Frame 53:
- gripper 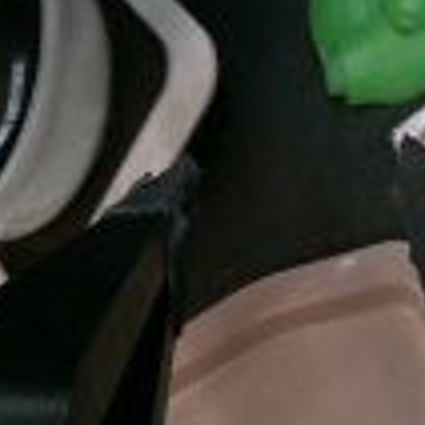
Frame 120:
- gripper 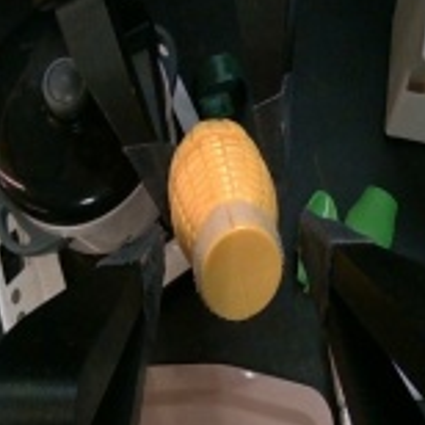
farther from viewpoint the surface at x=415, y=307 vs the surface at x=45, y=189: the surface at x=45, y=189
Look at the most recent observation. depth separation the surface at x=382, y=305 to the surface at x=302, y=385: 18 cm
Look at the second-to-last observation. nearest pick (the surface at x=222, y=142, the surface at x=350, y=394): the surface at x=350, y=394
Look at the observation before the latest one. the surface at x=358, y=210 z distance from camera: 26 cm
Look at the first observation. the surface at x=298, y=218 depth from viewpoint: 27 cm
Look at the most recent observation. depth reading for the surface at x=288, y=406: 27 cm
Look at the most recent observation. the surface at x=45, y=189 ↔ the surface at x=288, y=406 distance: 17 cm
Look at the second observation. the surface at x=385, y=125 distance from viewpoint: 33 cm
